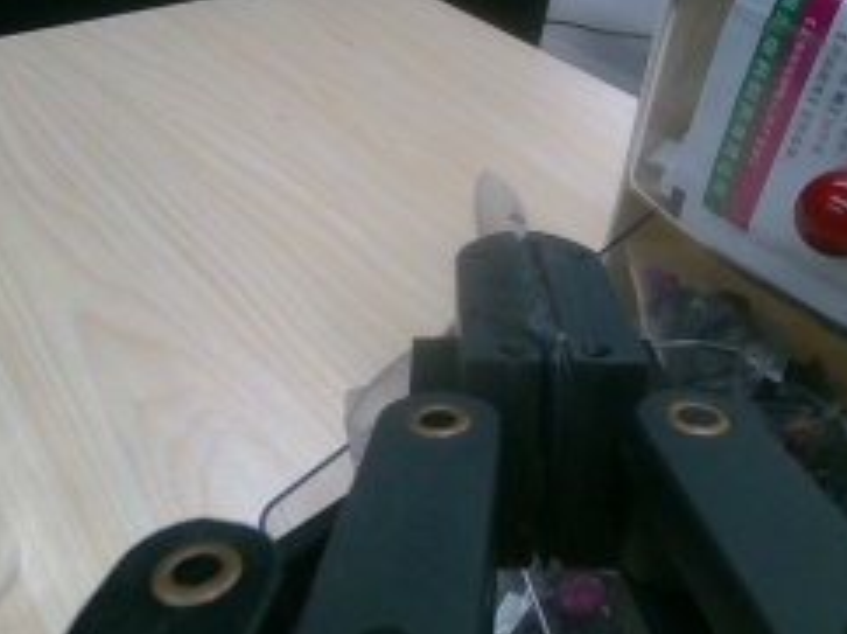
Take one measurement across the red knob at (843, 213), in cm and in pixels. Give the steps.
True size ≈ 1.7 cm
Edges: (843, 169), (843, 257)
Size in the image = 257 - 169 = 88 px
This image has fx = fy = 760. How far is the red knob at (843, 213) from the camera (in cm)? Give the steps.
Distance = focal length × true size / size in the image = 760 × 1.7 / 88 = 14.7 cm
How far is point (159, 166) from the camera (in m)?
0.384
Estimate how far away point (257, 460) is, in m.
0.254
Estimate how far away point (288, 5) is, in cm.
55.5
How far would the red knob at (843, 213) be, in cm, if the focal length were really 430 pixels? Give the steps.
Distance = focal length × true size / size in the image = 430 × 1.7 / 88 = 8.3 cm
